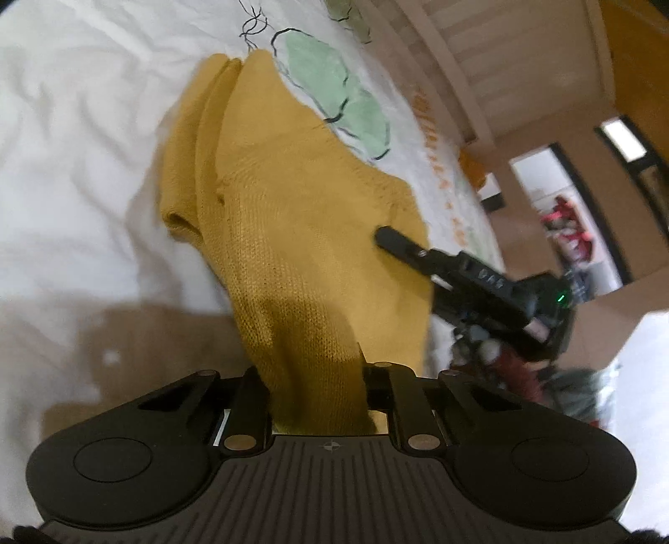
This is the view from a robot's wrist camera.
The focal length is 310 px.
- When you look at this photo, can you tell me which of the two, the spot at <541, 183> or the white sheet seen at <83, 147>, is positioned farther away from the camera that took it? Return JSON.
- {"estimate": "spot at <541, 183>"}
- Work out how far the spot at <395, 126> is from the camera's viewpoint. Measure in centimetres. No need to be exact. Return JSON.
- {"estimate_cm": 56}
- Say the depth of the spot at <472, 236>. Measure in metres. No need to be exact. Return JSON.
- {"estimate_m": 0.88}
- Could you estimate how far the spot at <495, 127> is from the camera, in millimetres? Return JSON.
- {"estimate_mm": 1264}
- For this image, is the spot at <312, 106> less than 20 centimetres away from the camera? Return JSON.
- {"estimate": false}
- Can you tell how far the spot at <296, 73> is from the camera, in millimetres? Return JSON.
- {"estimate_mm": 317}
